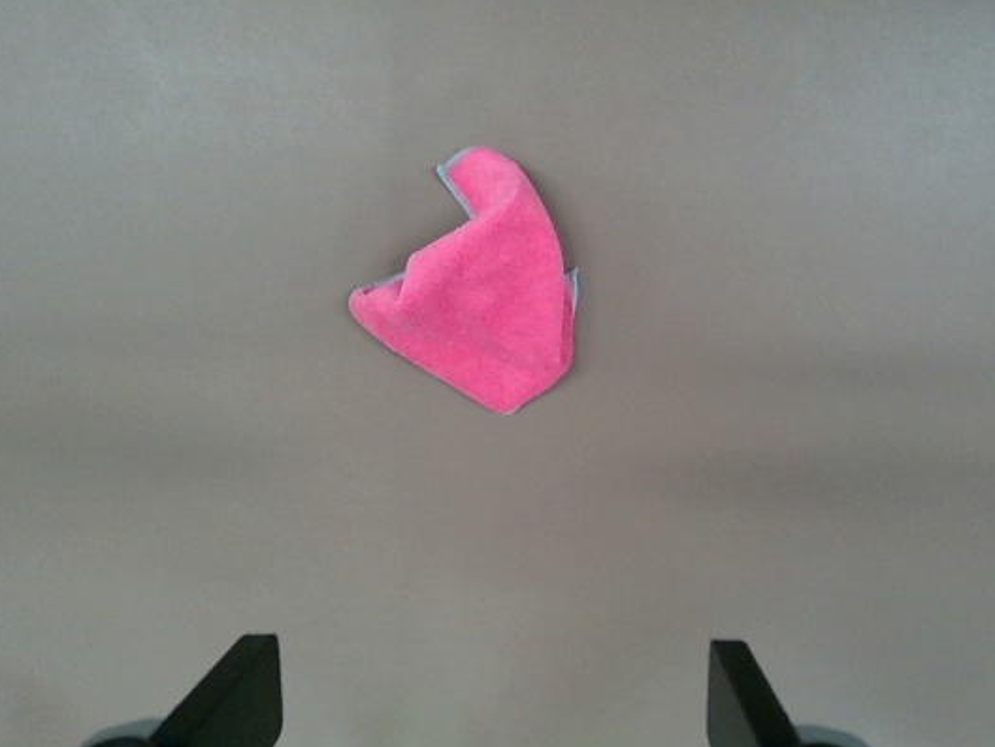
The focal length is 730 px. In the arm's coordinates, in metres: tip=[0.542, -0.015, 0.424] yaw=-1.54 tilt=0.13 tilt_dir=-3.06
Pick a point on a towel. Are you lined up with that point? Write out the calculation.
Towel: pixel (479, 306)
Where the gripper would land: (526, 337)
Offset right in the image ~ -0.033 m
Offset up in the image ~ 0.025 m
Image right, in the arm's axes = (cos(yaw), sin(yaw)) = (cos(-1.54), sin(-1.54)) = (0.031, -1.000)
Image up, in the arm's axes = (-sin(yaw), cos(yaw)) = (1.000, 0.031)
Move = offset right * image right + offset up * image up = -0.033 * (0.031, -1.000) + 0.025 * (1.000, 0.031) = (0.024, 0.034) m
New position = tip + move = (0.542, -0.015) + (0.024, 0.034) = (0.566, 0.019) m
Length of the move = sqrt(0.024**2 + 0.034**2) = 0.042 m
Lined up (within 0.02 m)? 0.042 >= 0.02, so no
